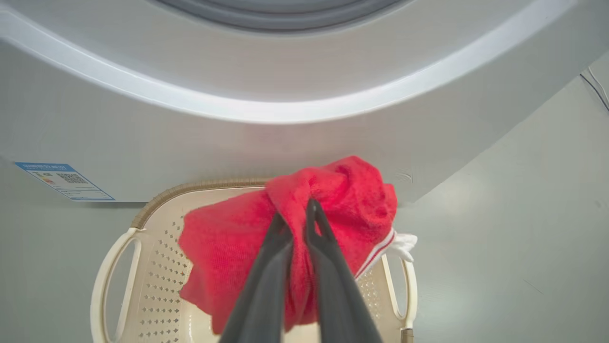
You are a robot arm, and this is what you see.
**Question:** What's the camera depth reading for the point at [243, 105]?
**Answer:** Around 20.7 centimeters

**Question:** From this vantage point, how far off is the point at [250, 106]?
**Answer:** Around 20.9 centimeters

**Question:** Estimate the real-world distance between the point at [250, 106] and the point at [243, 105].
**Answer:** Around 0.7 centimeters

